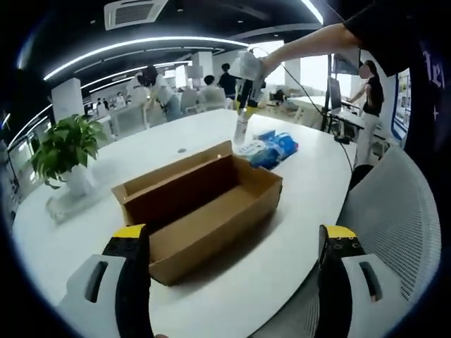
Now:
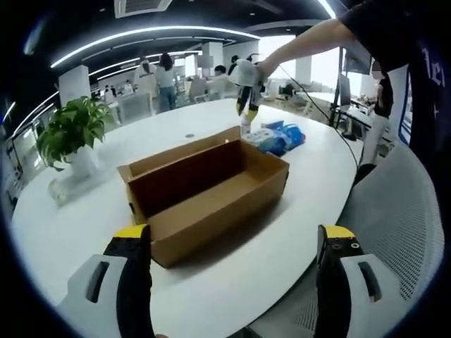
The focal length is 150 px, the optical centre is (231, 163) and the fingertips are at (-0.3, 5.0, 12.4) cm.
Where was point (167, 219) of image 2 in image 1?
[163, 239]
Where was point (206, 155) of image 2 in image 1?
[199, 172]
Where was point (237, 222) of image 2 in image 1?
[234, 238]
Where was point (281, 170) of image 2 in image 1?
[274, 185]
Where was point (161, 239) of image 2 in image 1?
[159, 261]
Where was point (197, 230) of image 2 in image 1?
[195, 250]
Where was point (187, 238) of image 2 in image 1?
[186, 258]
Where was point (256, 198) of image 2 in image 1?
[251, 214]
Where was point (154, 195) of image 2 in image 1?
[150, 214]
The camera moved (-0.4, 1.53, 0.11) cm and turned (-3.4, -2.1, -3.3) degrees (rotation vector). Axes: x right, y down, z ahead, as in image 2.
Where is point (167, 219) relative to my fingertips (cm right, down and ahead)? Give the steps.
Match in image 1: (163, 239)
Lens distortion: too large to triangulate
Estimated depth: about 27.5 cm
Right of the camera: about -13.4 cm
Down from the camera: about 11.7 cm
Offset = (right, down, depth) - fingertips = (-13.4, 11.7, 27.5) - (-0.3, 5.0, 12.4) = (-13.1, 6.7, 15.1) cm
Would closing now pinch that exact spot? no
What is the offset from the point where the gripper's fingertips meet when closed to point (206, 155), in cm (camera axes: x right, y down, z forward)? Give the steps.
Match in image 1: (199, 172)
Lens distortion: small
With the camera's turn undone = (199, 172) rotated by (3.4, 2.1, 3.3) degrees = (205, 161)
Shift in y = 161 - 155 = 6 px, too small to triangulate
Estimated depth: about 33.2 cm
Right of the camera: about -5.8 cm
Down from the camera: about -1.6 cm
Offset = (right, down, depth) - fingertips = (-5.8, -1.6, 33.2) - (-0.3, 5.0, 12.4) = (-5.5, -6.6, 20.8) cm
Would closing now pinch that exact spot? no
